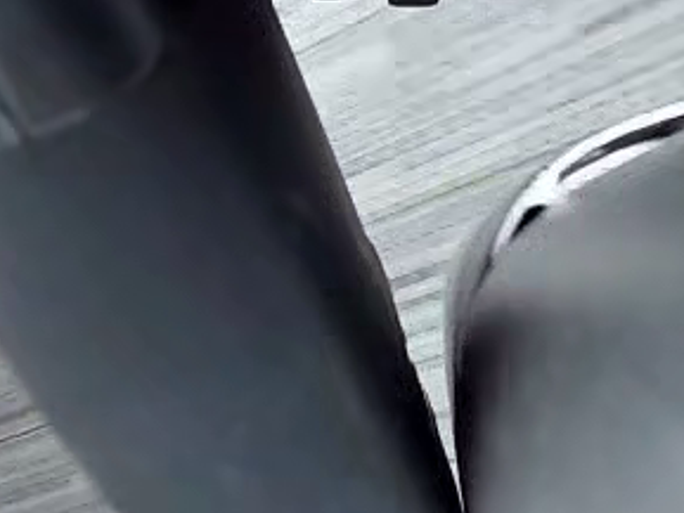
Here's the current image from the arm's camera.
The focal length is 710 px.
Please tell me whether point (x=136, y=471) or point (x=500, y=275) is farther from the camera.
Point (x=500, y=275)

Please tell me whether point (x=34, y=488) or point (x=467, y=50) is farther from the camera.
Point (x=34, y=488)

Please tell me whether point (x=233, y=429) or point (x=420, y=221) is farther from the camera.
Point (x=420, y=221)

